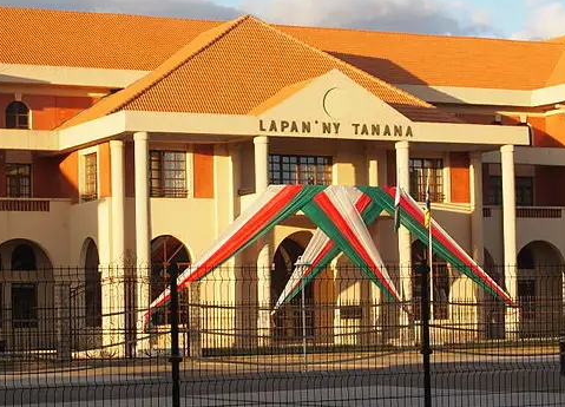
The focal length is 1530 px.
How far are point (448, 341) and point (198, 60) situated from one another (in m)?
36.0

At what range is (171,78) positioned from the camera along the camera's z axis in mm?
53740

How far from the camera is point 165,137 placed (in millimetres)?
52161

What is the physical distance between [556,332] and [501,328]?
2.58ft

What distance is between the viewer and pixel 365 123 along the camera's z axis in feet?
176

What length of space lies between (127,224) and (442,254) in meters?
10.8

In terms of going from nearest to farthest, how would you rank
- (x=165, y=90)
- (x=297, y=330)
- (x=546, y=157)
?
(x=297, y=330) < (x=165, y=90) < (x=546, y=157)

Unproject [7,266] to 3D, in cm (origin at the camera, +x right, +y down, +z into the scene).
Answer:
(-1017, 231, 5697)

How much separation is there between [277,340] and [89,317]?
296cm

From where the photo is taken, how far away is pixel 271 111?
171 ft

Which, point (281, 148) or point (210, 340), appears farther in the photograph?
point (281, 148)

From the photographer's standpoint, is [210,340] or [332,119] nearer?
[210,340]

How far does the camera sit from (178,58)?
57.1 m

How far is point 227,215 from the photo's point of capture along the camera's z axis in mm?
53933

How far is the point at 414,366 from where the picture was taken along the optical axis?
121 feet

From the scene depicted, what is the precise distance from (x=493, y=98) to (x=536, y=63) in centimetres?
488

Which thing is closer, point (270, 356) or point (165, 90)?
point (270, 356)

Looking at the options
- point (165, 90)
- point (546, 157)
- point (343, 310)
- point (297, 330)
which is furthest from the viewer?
point (546, 157)

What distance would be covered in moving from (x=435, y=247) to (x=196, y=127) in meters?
9.02

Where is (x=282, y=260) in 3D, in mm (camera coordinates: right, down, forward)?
(0, 2072, 56167)

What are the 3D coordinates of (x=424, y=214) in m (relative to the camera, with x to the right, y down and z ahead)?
(4.76, 0.36, 51.51)

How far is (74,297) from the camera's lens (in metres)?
15.9

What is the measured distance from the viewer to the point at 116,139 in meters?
52.0
